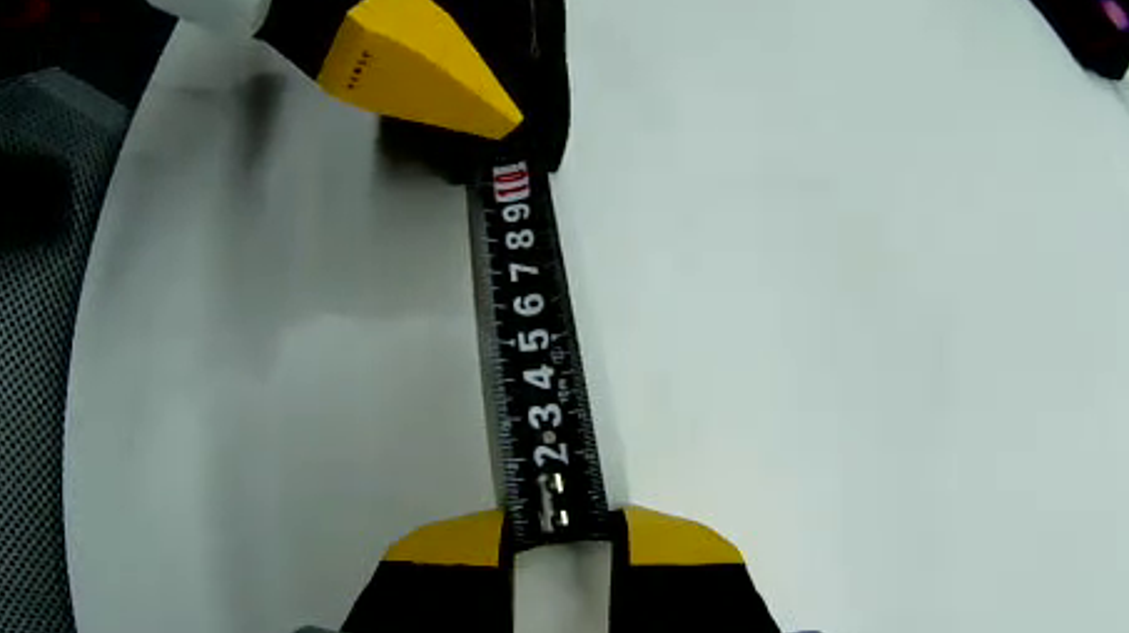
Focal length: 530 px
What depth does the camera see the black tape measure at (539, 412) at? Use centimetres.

11.7 cm

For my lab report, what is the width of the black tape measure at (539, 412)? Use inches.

0.9 in

